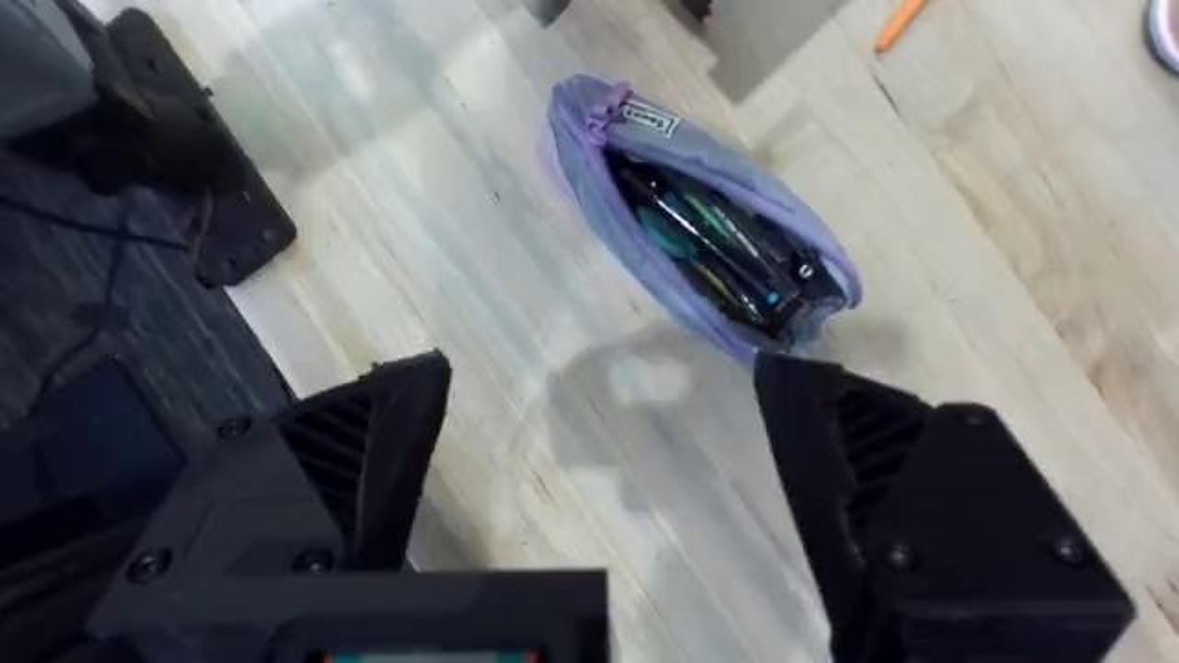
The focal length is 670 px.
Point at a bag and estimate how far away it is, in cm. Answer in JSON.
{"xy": [603, 118], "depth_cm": 36.1}
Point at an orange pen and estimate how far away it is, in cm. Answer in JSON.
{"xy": [881, 45], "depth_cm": 42.7}
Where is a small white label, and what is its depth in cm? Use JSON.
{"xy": [645, 116], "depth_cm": 39.9}
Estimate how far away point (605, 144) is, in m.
0.362
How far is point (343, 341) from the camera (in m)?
0.483
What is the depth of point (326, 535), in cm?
11.7
